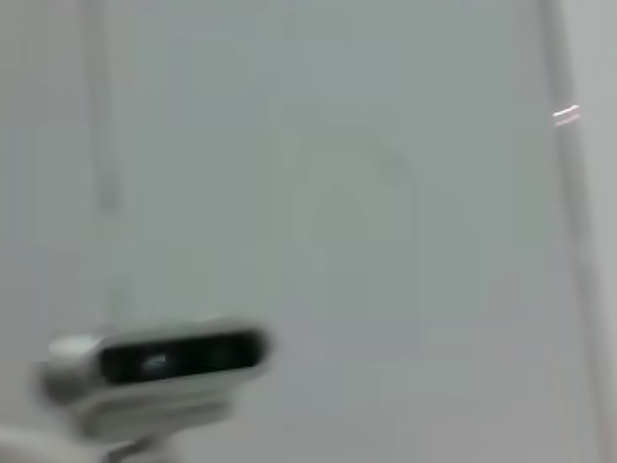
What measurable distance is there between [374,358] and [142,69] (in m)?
0.29

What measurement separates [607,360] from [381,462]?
227 mm

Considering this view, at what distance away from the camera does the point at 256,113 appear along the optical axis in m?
0.89

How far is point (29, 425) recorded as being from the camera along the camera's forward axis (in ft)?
2.67

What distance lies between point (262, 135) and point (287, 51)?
0.07 m

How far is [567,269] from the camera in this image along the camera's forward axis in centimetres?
92.8

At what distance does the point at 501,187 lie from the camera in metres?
0.93

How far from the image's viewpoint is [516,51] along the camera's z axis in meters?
0.95

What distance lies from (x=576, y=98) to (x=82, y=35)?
1.409 ft

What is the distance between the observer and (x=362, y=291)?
884 mm

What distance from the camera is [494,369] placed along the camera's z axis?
2.952 ft

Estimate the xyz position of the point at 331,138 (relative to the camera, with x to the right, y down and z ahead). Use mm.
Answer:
(19, -76, 897)

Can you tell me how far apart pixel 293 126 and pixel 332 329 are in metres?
0.17

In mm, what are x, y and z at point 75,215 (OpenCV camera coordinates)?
(-179, -13, 841)

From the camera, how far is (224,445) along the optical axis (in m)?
0.84

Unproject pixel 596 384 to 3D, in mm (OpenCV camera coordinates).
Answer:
(238, 126, 919)

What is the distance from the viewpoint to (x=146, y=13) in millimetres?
876

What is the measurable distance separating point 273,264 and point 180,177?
0.330 feet
